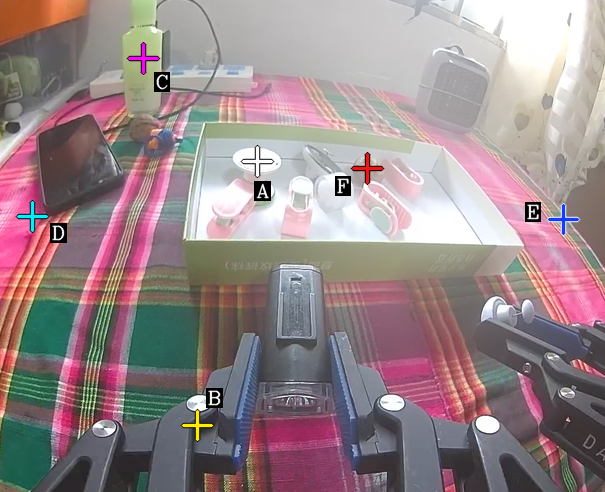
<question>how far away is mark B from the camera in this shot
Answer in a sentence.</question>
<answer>From the viewpoint of this photo, mark B is 6.7 cm away.</answer>
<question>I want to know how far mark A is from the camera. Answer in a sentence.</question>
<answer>Along the camera's viewing axis, mark A is 21.4 cm out.</answer>
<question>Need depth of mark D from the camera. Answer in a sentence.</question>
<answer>Relative to the camera, mark D sits at a depth of 18.7 cm.</answer>
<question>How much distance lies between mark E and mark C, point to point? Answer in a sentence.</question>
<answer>The distance separating mark E and mark C is roughly 58.6 cm.</answer>
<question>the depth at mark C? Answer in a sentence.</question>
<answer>The scene depth at mark C is 27.8 cm.</answer>
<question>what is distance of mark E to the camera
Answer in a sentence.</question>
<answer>From the lens, mark E is about 34.6 cm away.</answer>
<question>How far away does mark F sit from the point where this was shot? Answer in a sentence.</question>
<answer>The range from the camera to mark F is 25.9 cm.</answer>
